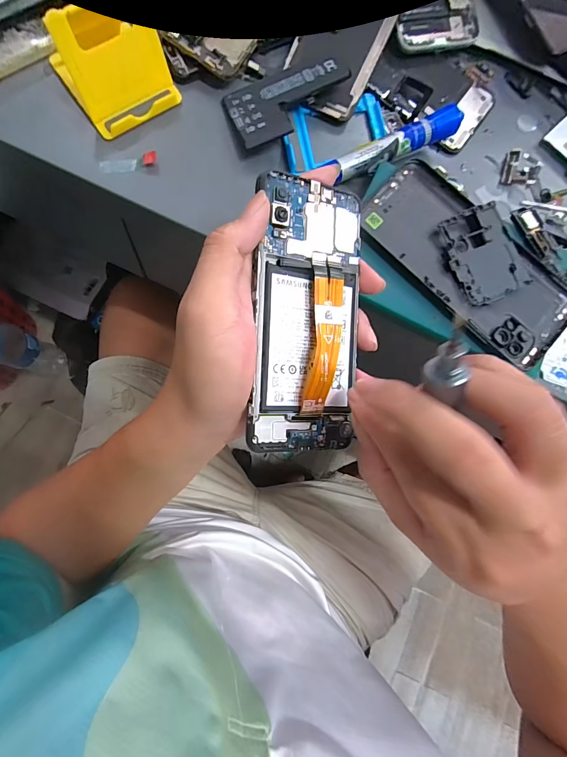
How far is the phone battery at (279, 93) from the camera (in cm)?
26.8
